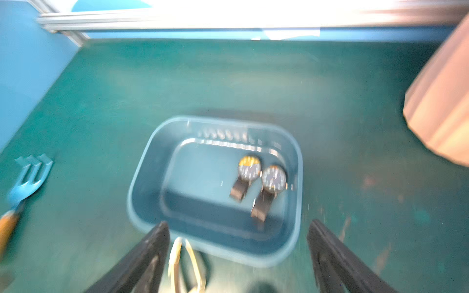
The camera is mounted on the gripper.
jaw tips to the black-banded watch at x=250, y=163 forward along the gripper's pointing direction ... 18 cm
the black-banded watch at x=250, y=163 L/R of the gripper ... right
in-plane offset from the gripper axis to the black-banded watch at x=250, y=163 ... right: 3 cm, down: 7 cm
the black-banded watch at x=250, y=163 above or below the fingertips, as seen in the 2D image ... above
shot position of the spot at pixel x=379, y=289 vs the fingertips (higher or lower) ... lower
